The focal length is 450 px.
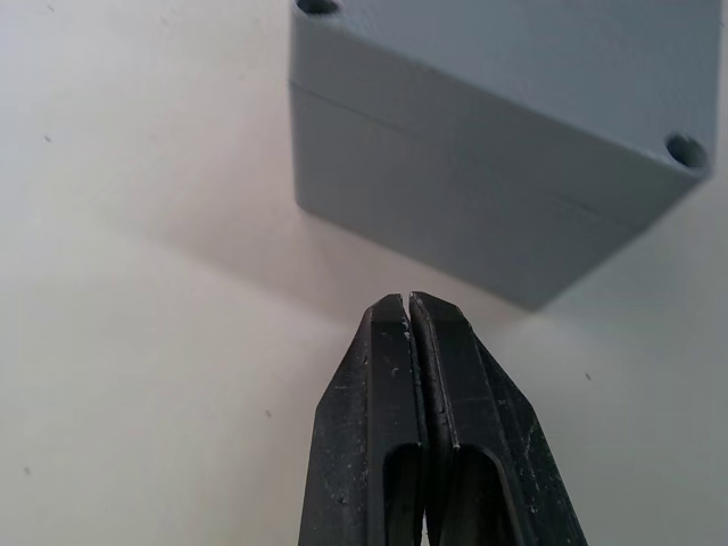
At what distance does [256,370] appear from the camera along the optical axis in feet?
0.332

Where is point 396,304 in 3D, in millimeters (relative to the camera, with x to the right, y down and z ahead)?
(6, 6, 88)

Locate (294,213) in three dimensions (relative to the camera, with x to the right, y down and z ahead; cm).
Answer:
(-2.0, -1.6, 12.2)

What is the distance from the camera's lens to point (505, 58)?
75mm

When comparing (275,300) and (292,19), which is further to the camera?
(275,300)

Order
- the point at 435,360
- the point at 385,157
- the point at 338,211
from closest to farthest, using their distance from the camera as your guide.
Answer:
the point at 435,360, the point at 385,157, the point at 338,211

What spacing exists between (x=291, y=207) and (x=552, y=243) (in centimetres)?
6.7

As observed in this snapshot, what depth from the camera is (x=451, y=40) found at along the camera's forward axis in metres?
0.075

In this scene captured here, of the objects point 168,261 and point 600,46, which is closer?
point 600,46

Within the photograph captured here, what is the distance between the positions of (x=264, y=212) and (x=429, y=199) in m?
0.047

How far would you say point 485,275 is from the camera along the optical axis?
0.377 ft

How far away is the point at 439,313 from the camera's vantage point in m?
0.080

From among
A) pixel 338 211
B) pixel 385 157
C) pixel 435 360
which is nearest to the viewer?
pixel 435 360

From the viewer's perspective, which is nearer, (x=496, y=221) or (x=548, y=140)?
(x=548, y=140)

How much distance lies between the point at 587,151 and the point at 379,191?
4.4 centimetres

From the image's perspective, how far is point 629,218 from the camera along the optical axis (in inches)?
3.22

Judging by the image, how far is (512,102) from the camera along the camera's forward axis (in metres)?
0.072

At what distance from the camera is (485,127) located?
78mm

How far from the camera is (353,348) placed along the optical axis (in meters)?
0.075

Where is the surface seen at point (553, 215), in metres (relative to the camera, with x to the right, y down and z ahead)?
(0.037, -0.011, 0.088)

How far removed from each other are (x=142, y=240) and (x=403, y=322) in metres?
0.073

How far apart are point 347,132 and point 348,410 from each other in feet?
0.181
